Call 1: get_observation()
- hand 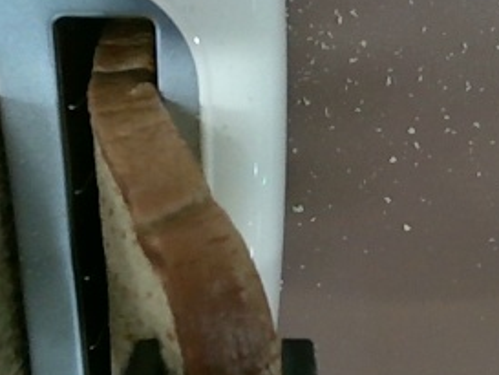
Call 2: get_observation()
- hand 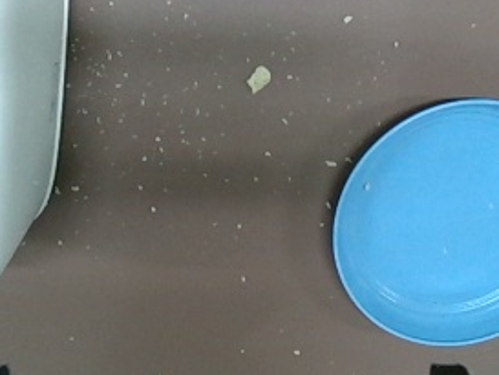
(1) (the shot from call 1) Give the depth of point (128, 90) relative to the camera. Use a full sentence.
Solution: The distance between the lens and point (128, 90) is 177 millimeters.
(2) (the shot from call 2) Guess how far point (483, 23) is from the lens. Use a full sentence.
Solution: The distance between the lens and point (483, 23) is 494 millimeters.
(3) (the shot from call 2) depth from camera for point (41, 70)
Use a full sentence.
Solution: Relative to the camera, point (41, 70) sits at a depth of 406 millimeters.
